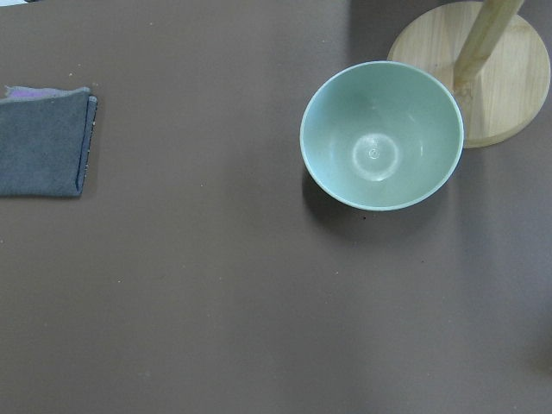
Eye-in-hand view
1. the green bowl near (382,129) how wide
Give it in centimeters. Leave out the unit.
13.4
